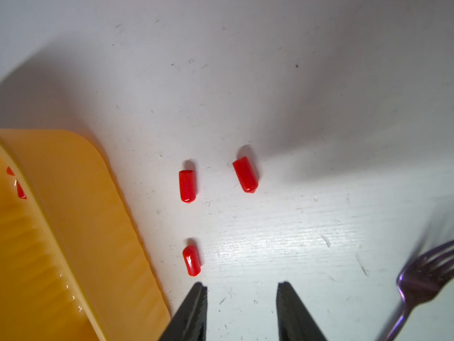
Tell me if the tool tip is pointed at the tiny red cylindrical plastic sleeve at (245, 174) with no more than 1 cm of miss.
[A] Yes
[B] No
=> B
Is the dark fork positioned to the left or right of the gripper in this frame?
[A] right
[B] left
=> A
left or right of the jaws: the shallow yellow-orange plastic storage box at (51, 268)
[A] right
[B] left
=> B
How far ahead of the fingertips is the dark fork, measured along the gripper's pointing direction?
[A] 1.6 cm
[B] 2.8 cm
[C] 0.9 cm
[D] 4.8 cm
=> B
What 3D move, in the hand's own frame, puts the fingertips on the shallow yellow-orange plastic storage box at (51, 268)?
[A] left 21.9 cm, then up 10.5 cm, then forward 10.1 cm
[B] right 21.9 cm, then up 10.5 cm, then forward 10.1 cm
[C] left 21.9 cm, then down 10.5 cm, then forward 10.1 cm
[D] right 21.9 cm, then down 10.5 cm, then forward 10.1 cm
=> C
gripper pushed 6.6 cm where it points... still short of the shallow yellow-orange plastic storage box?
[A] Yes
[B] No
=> A
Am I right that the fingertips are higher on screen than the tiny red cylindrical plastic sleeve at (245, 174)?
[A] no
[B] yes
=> A
